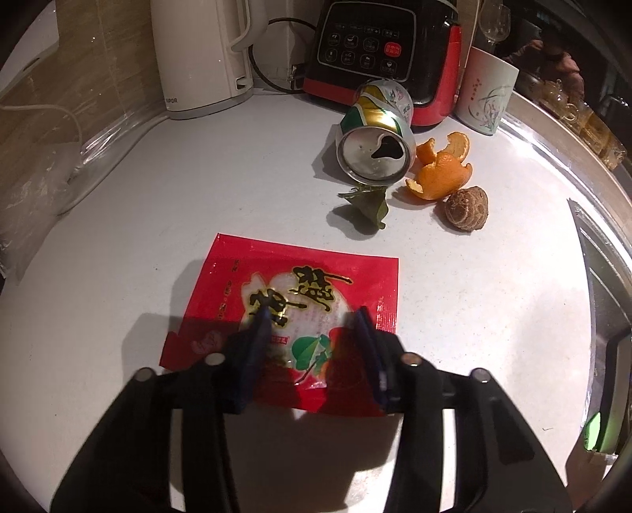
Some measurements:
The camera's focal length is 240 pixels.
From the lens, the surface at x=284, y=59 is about 28.8 cm away.
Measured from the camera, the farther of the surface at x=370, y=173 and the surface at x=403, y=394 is the surface at x=370, y=173.
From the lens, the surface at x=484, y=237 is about 16.3 cm away.
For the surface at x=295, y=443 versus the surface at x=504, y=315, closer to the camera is the surface at x=295, y=443.
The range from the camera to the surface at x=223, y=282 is 13.8 cm.
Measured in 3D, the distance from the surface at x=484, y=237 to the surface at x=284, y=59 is 36.9 cm.
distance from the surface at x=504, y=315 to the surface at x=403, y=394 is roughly 12.0 cm
